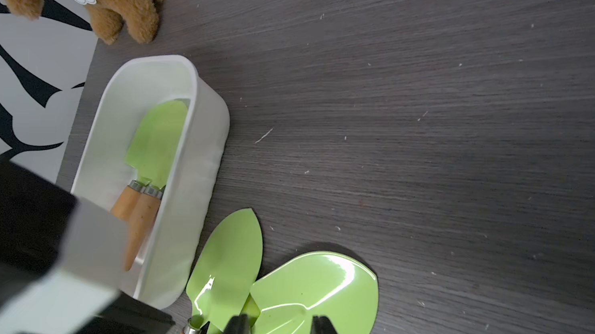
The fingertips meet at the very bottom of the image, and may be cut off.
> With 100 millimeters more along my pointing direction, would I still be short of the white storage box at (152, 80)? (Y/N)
Y
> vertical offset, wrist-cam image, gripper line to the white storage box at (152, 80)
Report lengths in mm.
41 millimeters up
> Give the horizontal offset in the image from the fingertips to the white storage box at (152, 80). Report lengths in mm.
154 millimeters left
